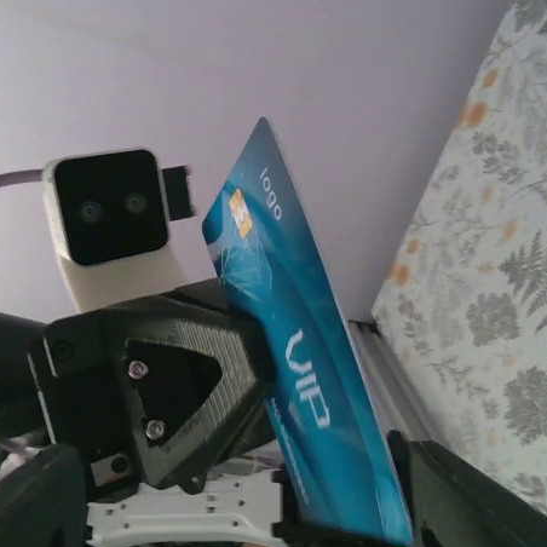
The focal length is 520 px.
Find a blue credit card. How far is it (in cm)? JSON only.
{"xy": [259, 237], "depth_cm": 12.2}
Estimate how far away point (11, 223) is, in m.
0.64
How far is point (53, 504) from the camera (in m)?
0.08
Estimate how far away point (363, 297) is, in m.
0.74
